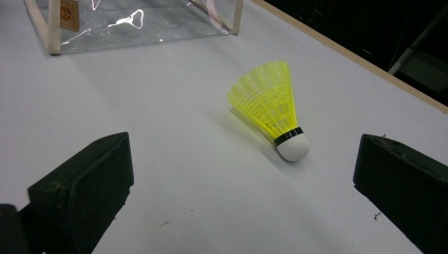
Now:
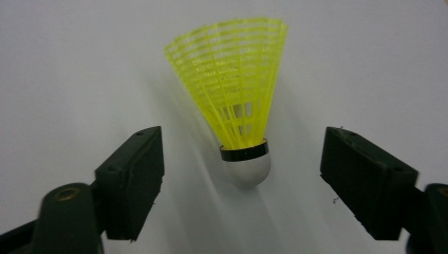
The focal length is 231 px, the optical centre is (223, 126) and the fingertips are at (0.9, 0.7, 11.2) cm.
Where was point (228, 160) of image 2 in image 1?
[279, 143]
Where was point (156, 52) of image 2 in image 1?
[216, 102]
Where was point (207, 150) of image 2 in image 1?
[263, 148]
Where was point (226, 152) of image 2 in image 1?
[278, 138]
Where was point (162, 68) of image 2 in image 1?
[219, 110]
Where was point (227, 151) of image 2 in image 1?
[279, 136]
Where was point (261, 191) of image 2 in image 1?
[305, 168]
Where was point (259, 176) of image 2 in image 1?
[302, 150]
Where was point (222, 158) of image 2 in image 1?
[274, 147]
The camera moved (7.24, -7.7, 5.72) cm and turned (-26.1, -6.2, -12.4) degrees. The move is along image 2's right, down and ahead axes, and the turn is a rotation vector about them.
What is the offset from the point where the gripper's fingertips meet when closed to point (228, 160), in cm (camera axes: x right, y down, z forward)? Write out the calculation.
Match in image 1: (279, 143)
Lens distortion: small
With the camera's turn undone = (279, 143) rotated by (26.1, 6.2, 12.4) degrees = (318, 49)
Parallax in y = 49 − 160 = -111 px
Pixels from centre = 49 − 126 = -77 px
Depth = (focal length × move down − pixels from centre × move ahead) ÷ parallax = (231 × (-7.7) − (-77) × 5.72) ÷ (-111) = (-1778.7 − (-440.44)) ÷ (-111) = -1338.26 ÷ (-111) = 12.1 cm
Right of the camera = (x − centre x) × depth ÷ focal length = (228 − 223) × 12.1 ÷ 231 = 0.3 cm
Down from the camera = (y − centre y) × depth ÷ focal length = (160 − 126) × 12.1 ÷ 231 = 1.8 cm
From the fingertips = (right, down, depth) − fingertips = (0.3, 1.8, 12.1) − (0.9, 0.7, 11.2) = (-0.6, 1.1, 0.9) cm
If I closed now, would that point be between the fingertips? maybe
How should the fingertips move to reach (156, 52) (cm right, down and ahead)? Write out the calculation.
Match in image 1: (216, 102)
Lens distortion: small
With the camera's turn undone = (216, 102) rotated by (26.1, 6.2, 12.4) degrees = (261, -16)
Parallax in x = 261 − 156 = 105 px
Pixels from centre = 261 − 223 = 38 px
Depth = (focal length × move right − pixels from centre × move ahead) ÷ parallax = (231 × 7.24 − 38 × 5.72) ÷ 105 = (1672.44 − 217.36) ÷ 105 = 1455.08 ÷ 105 = 13.9 cm
Right of the camera = (x − centre x) × depth ÷ focal length = (156 − 223) × 13.9 ÷ 231 = -4.0 cm
Down from the camera = (y − centre y) × depth ÷ focal length = (52 − 126) × 13.9 ÷ 231 = -4.5 cm
From the fingertips = (right, down, depth) − fingertips = (-4.0, -4.5, 13.9) − (0.9, 0.7, 11.2) = (-4.9, -5.2, 2.7) cm
If I closed now, would that point be between the fingertips? no
